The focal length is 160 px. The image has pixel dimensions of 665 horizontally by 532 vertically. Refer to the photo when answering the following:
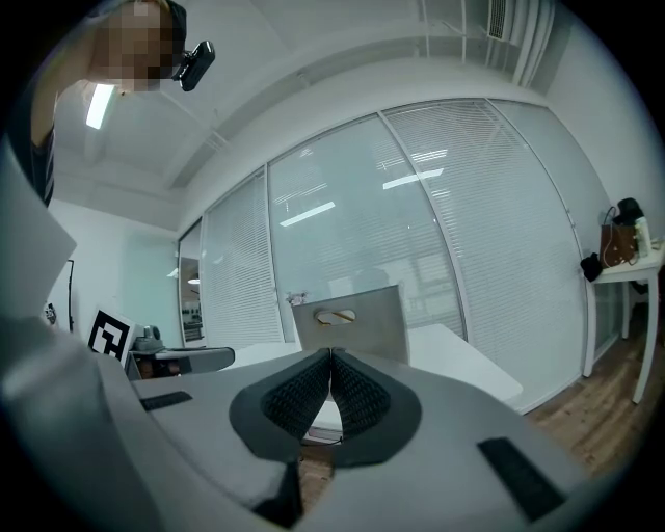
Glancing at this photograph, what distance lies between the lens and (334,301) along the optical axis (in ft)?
0.946

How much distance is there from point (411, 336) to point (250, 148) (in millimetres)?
2292

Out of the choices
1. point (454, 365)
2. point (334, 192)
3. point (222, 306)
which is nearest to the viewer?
point (454, 365)

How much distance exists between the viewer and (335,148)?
1.043 meters

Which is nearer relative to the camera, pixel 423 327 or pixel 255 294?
pixel 423 327

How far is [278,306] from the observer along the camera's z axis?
103.3 centimetres

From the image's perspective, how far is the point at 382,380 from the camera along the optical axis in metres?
0.066

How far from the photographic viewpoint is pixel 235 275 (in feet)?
4.102

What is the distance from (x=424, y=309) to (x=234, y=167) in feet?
7.494

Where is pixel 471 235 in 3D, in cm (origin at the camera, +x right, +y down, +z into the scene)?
(74.8, -17.8, 66.7)

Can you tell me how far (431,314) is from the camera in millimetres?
707

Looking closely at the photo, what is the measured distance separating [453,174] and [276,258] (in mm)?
1296

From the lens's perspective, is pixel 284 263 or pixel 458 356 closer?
pixel 458 356

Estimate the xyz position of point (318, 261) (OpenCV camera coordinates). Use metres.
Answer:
(-0.084, -0.044, 0.967)

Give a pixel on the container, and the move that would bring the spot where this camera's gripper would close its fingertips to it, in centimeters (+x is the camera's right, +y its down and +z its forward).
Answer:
(349, 322), offset (3.9, 4.6, 16.8)

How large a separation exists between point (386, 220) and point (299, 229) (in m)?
0.568

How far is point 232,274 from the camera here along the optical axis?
126.8cm

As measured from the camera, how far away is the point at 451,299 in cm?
67.9
